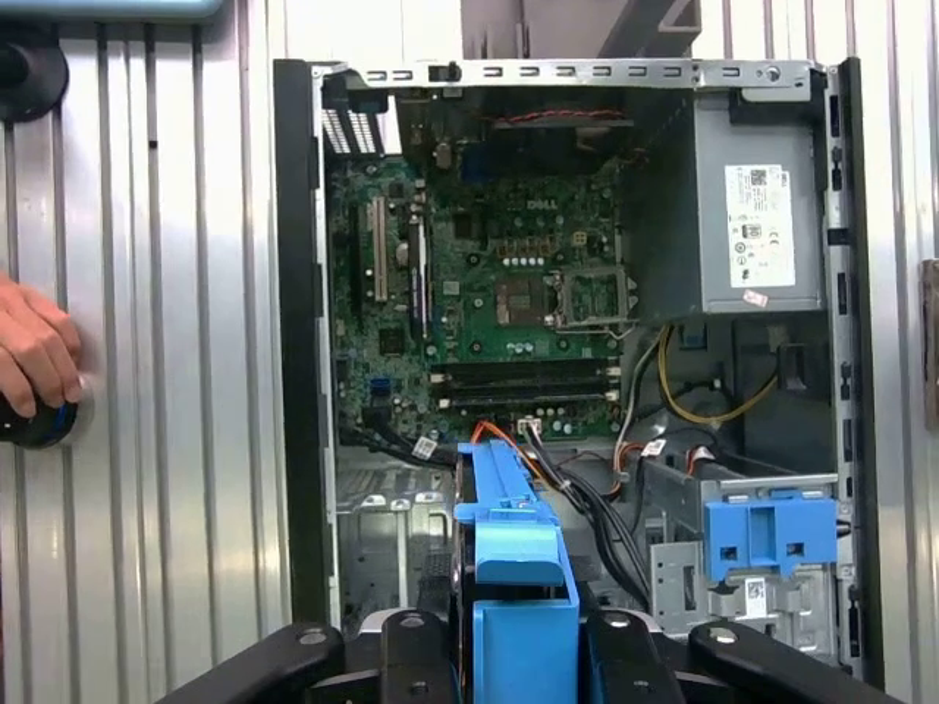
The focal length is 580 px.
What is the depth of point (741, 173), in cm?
36.8
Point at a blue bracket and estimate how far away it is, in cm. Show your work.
Location: (787, 531)
Edge pixels: (706, 538), (834, 530)
Size in the image = sqrt((834 - 706)^2 + (538 - 530)^2) = 128 px
Physical size ≈ 8.2 cm
Distance from the camera = focal length * physical size / size in the image = 580 * 8.2 / 128 = 37.2 cm
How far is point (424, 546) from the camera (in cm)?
35.8
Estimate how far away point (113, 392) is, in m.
0.502
